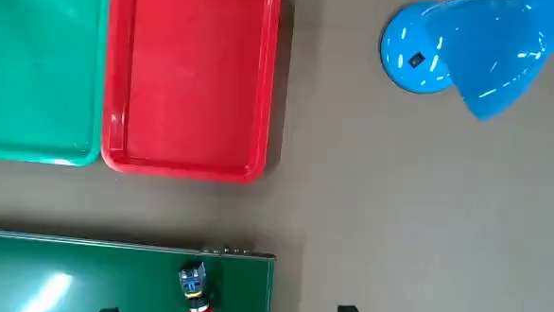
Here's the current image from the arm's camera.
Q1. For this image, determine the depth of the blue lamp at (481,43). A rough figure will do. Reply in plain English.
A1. In this image, the depth of the blue lamp at (481,43) is roughly 28 centimetres.

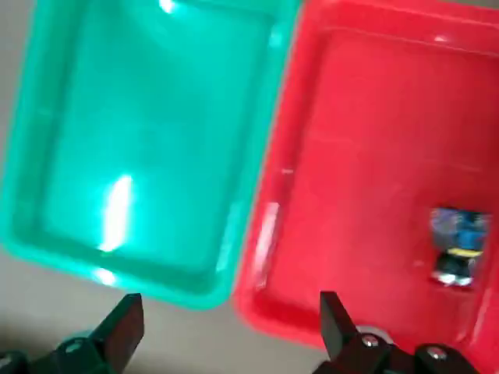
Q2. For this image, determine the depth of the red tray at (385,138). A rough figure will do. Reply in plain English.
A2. In this image, the depth of the red tray at (385,138) is roughly 30 centimetres.

